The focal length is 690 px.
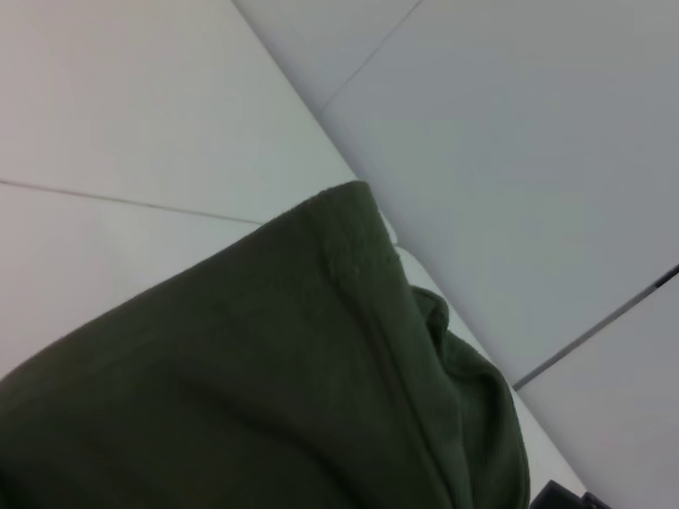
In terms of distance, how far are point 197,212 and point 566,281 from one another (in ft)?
1.19

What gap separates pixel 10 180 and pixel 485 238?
0.46 metres

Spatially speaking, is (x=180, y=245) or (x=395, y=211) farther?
(x=395, y=211)

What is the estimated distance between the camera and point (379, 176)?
0.75 meters

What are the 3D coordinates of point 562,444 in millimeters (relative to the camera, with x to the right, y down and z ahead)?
(205, 176, 642)

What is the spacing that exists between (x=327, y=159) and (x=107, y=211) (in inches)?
14.32

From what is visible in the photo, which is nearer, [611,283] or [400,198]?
[611,283]

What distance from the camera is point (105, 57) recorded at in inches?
20.40

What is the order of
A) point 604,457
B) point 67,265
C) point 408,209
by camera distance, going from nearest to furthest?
point 67,265, point 604,457, point 408,209

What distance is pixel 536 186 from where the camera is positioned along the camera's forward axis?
0.66 m

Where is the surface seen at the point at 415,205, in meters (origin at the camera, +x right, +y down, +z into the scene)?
(0.080, -0.052, 0.730)

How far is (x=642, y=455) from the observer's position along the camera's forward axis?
608mm

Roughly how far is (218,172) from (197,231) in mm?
92

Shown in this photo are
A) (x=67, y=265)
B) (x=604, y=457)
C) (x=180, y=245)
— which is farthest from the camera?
(x=604, y=457)

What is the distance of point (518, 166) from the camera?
675 mm

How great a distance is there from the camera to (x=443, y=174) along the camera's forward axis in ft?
2.35

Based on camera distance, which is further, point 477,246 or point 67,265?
point 477,246

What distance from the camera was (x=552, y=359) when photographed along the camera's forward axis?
25.57 inches

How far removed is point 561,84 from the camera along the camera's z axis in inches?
25.86

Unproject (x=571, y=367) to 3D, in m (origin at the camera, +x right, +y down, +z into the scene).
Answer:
(0.214, 0.104, 0.641)

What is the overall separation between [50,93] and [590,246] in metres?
0.47

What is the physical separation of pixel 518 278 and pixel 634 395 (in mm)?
144

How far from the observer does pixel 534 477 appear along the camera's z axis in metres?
0.56
